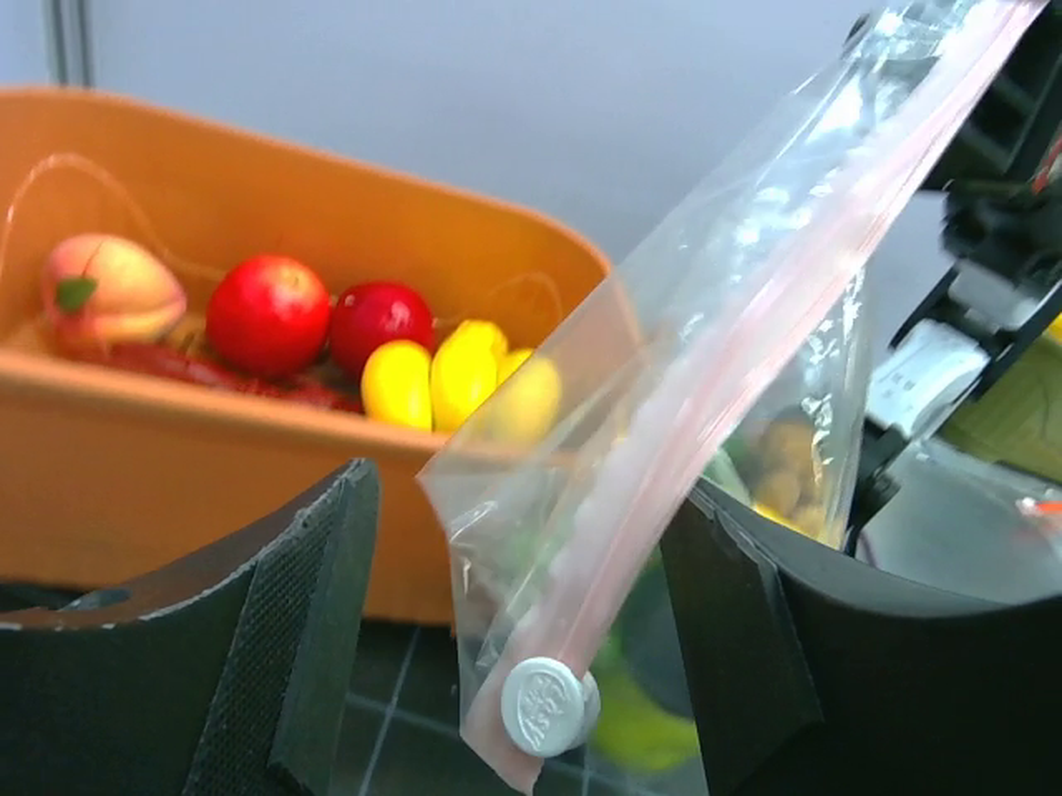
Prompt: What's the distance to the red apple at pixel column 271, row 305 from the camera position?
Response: approximately 16.6 inches

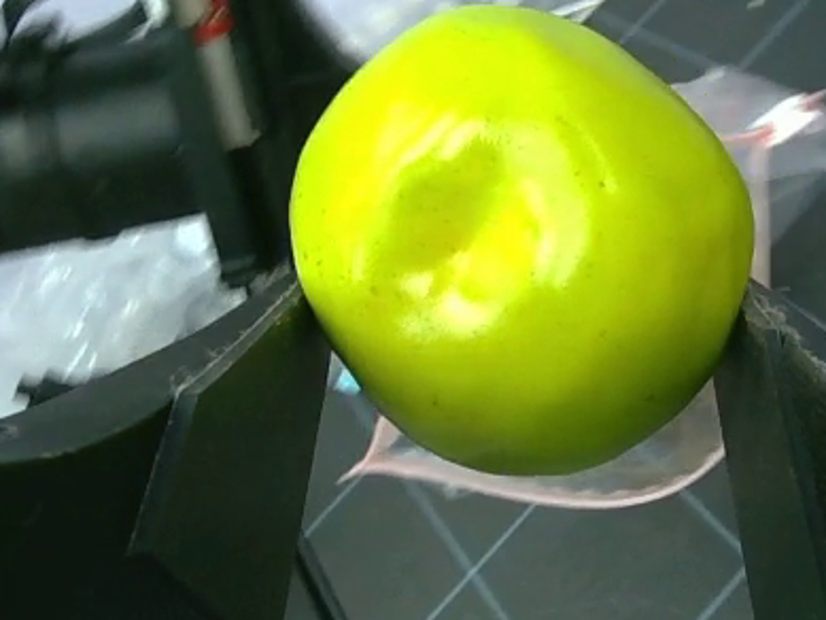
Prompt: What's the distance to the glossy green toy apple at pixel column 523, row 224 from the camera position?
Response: approximately 4.3 inches

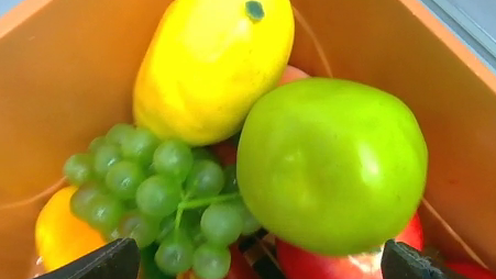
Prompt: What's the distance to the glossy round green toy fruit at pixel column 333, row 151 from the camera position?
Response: approximately 5.7 inches

